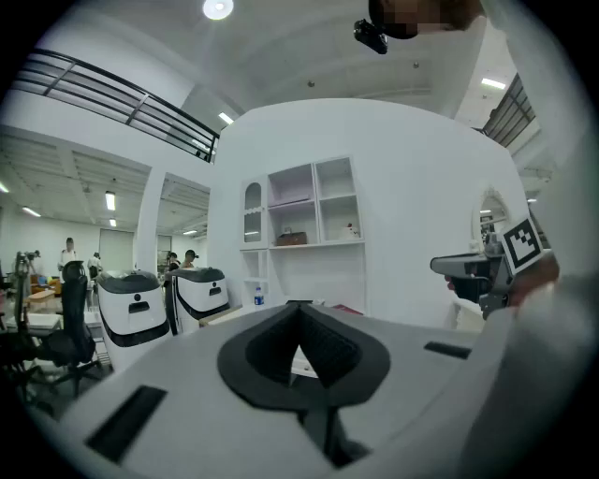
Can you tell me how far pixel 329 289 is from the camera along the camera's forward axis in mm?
1122

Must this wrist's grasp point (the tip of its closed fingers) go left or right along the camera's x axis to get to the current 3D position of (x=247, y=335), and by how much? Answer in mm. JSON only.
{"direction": "left", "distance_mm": 35}

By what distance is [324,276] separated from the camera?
1156 mm

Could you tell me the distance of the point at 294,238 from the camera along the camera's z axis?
1073mm

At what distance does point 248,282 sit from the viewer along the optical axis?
3.844 ft

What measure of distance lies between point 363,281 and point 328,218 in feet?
1.935

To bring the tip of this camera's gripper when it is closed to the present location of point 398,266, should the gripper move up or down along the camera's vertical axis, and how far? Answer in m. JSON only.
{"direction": "down", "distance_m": 0.173}

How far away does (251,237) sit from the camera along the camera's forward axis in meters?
1.137

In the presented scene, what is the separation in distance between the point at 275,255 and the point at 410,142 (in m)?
1.593

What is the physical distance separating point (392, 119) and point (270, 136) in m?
1.472

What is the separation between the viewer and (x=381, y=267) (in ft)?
3.149

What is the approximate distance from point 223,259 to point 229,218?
1.796ft

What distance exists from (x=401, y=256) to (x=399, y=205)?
1.317ft

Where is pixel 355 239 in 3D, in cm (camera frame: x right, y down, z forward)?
(37.4, 2.0, 88.5)

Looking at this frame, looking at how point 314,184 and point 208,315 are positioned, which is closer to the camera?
point 314,184

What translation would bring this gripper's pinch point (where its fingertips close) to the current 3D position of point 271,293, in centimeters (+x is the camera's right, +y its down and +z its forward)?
(-21.4, 39.5, 93.0)

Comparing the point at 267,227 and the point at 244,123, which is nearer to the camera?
the point at 267,227

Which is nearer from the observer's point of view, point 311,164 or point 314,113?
point 311,164

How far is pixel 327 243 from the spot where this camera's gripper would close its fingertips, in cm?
83.4

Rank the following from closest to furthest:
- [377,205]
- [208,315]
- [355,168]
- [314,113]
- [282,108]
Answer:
[355,168] → [377,205] → [208,315] → [314,113] → [282,108]

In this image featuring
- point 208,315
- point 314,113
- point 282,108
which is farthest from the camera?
point 282,108

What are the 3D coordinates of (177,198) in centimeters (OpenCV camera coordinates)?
(-273.7, -84.3, 255.0)

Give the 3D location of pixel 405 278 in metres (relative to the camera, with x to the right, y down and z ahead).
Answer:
(0.796, 0.315, 0.871)

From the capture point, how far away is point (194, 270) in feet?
4.124

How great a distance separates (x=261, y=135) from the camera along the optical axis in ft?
5.684

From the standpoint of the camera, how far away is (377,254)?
98.4 cm

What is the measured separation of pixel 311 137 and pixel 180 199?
10.243ft
